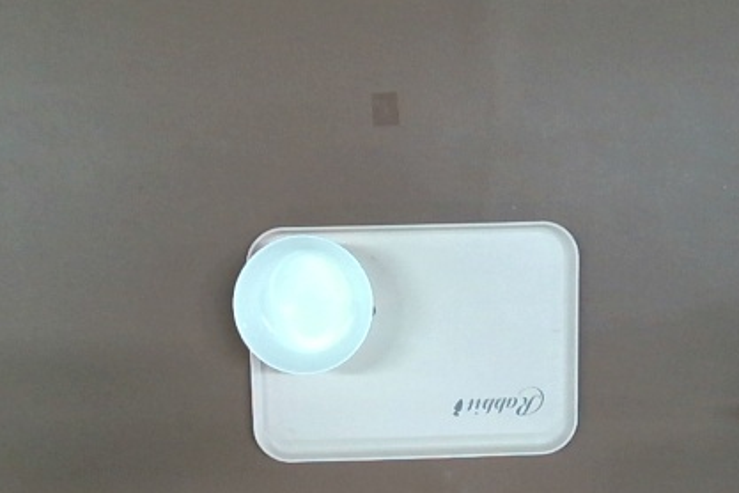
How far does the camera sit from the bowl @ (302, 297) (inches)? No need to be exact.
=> 24
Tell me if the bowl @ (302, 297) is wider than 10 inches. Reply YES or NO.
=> NO
